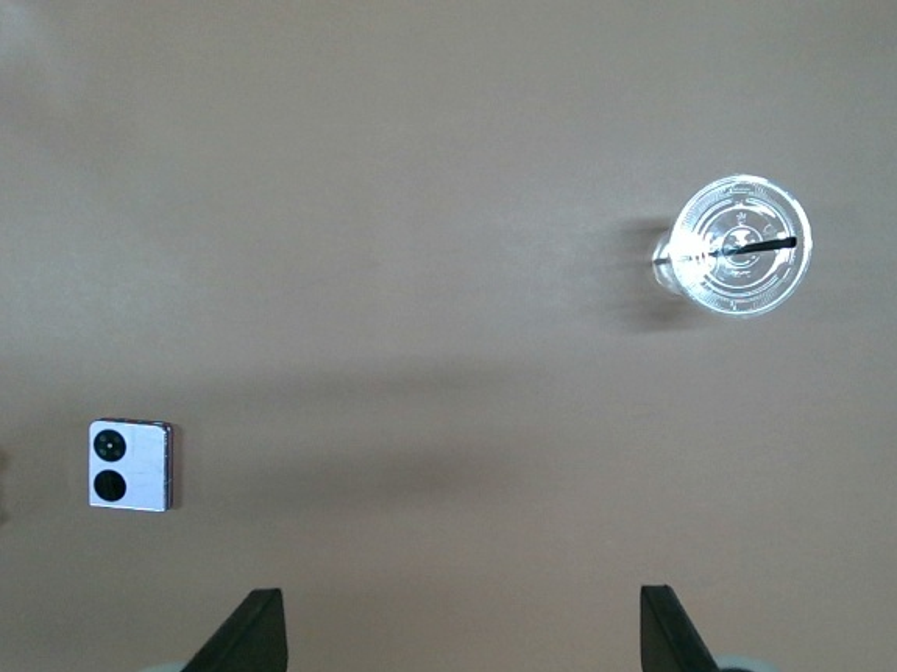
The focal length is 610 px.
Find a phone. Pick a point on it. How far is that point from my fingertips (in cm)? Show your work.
Where the fingertips would meet: at (463, 596), depth ≈ 16.4 cm
Phone: at (130, 451), depth ≈ 57.1 cm
Ahead = object depth - fingertip depth = 57.1 - 16.4 = 40.7 cm
Right of the fingertips ≈ -34.4 cm
Down from the fingertips ≈ 1.1 cm
Distance = √(ahead² + right² + down²) = √(40.7² + (-34.4)² + 1.1²) = 53.3 cm
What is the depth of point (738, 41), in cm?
52.8
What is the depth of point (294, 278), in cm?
56.4
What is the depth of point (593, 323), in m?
0.560
